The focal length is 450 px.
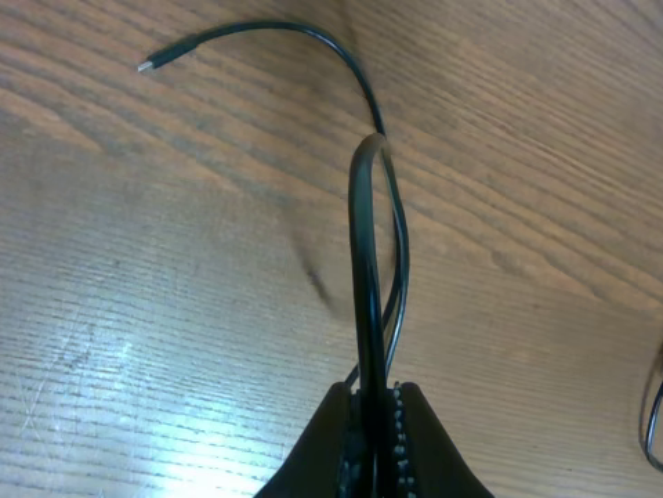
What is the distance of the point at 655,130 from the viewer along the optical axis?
32.0cm

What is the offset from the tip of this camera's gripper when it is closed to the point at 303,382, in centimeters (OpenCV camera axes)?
(-2.5, 4.8, 18.3)

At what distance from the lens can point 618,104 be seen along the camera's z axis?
1.017 ft

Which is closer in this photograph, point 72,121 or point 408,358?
point 72,121

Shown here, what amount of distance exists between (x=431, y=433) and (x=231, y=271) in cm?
20.6

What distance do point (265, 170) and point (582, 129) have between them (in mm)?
225

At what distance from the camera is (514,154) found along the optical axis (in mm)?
294

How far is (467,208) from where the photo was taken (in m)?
0.290

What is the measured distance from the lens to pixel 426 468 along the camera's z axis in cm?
6.0

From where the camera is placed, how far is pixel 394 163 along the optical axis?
27.6cm

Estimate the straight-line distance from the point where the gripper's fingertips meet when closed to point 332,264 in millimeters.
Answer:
181

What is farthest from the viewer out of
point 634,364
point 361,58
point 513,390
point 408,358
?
point 634,364

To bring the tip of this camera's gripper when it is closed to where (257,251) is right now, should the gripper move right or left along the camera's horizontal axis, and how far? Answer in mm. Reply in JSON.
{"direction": "left", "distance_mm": 50}

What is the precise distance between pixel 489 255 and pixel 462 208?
3.9 cm

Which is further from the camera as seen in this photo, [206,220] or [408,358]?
[408,358]

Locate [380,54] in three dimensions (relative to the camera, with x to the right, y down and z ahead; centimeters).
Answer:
(3.0, -11.6, 26.7)

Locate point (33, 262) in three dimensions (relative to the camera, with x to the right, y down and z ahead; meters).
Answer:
(-0.149, 0.007, 0.240)

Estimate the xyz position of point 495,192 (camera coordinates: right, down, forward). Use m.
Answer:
(0.111, -0.038, 0.294)

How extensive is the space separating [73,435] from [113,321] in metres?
0.065

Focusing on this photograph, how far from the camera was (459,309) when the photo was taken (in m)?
0.297

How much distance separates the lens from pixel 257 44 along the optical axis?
252 mm

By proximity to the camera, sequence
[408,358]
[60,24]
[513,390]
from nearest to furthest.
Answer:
[60,24], [408,358], [513,390]

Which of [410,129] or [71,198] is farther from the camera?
[410,129]

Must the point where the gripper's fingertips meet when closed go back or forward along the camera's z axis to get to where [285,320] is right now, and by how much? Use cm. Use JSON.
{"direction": "forward", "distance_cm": 17.7}

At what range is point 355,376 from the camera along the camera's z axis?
0.284m

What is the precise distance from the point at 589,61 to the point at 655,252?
15.9 centimetres

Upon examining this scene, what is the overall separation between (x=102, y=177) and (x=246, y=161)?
0.073 meters
